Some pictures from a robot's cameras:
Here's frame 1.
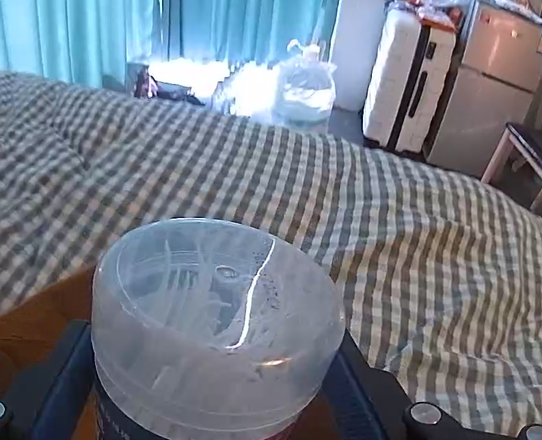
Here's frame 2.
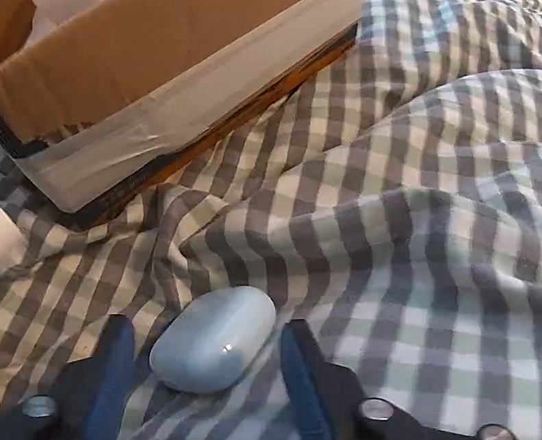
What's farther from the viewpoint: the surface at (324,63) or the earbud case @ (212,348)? The surface at (324,63)
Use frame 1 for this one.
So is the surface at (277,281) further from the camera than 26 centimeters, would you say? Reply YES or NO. NO
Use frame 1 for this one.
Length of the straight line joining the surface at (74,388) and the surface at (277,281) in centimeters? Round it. Roughly 6 centimeters
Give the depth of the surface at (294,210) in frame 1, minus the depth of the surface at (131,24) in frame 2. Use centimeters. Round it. 30 centimeters
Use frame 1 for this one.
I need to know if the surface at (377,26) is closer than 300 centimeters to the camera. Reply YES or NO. YES
